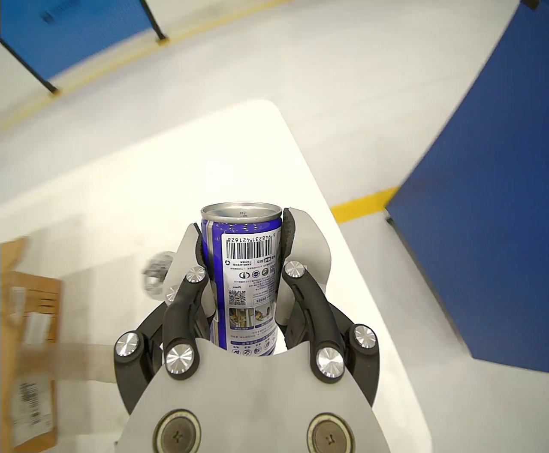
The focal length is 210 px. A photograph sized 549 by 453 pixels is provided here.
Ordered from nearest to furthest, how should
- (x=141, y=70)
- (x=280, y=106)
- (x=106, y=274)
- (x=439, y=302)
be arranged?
(x=106, y=274)
(x=439, y=302)
(x=280, y=106)
(x=141, y=70)

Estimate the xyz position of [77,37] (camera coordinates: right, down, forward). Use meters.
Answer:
(-1.791, -1.874, 1.822)

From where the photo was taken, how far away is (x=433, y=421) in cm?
62.6

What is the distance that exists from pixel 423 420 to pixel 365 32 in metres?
2.256

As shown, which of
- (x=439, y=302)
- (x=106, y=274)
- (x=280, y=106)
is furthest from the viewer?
(x=280, y=106)

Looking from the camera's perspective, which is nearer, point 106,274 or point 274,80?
point 106,274

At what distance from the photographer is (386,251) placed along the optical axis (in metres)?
0.870

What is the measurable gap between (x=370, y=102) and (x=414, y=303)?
1131 mm

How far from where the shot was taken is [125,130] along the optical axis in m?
1.576

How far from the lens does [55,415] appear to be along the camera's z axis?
10.09 inches

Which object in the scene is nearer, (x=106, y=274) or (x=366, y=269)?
(x=106, y=274)

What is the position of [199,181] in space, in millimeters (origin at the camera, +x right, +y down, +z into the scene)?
(-107, -75, 355)

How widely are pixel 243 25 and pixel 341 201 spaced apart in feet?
6.739

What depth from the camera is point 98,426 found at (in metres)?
0.245

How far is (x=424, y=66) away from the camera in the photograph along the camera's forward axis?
4.007ft

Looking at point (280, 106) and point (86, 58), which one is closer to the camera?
point (280, 106)

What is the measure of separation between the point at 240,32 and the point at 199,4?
1.995ft

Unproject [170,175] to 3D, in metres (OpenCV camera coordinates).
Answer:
(-0.166, -0.092, 0.375)

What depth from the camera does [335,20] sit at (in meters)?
1.606

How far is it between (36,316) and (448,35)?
2547 mm

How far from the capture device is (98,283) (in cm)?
32.1

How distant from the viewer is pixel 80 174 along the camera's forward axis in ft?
1.402

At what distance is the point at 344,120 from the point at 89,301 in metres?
1.353
